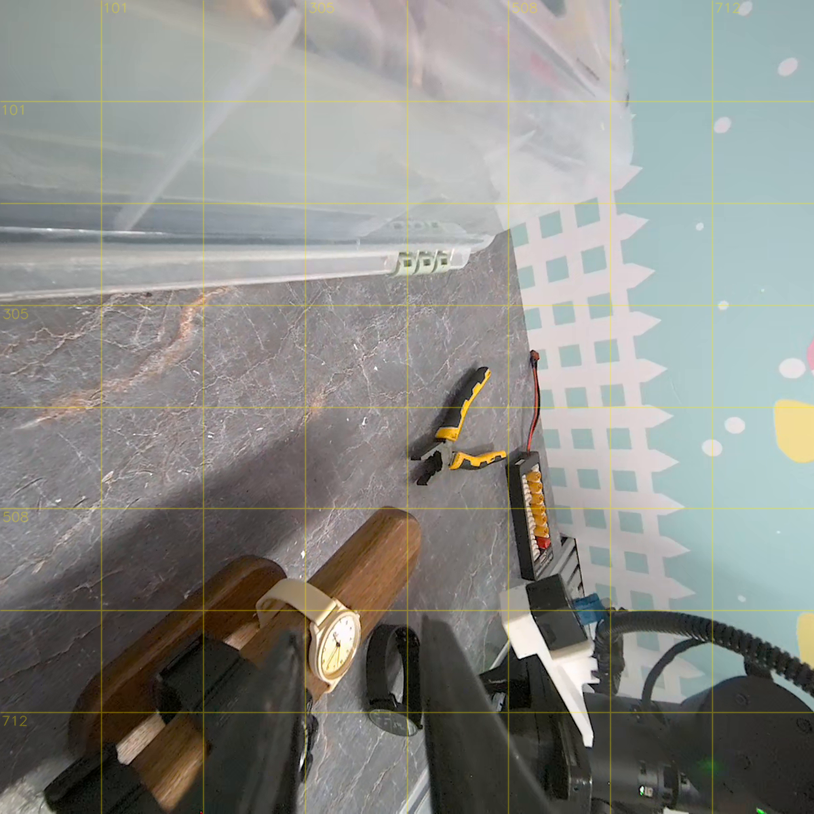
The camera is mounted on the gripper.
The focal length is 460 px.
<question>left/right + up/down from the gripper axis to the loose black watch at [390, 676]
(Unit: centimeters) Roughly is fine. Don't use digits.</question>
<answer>two centimetres to the right and twenty-six centimetres down</answer>
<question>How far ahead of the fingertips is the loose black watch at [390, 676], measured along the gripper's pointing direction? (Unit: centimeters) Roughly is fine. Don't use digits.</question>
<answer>sixteen centimetres</answer>
